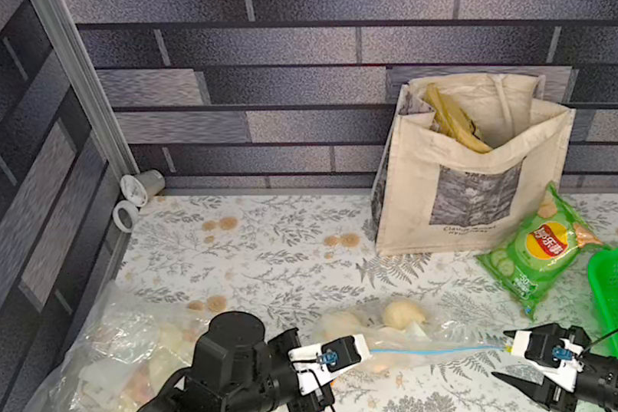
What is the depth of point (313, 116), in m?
1.128
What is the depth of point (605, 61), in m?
1.037
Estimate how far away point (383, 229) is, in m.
1.083
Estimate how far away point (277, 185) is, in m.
1.270
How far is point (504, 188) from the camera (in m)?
0.990
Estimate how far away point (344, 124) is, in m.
1.143
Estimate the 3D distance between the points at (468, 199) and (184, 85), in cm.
58.1
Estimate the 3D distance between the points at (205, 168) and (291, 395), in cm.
74.1
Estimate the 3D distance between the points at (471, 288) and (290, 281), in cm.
35.0
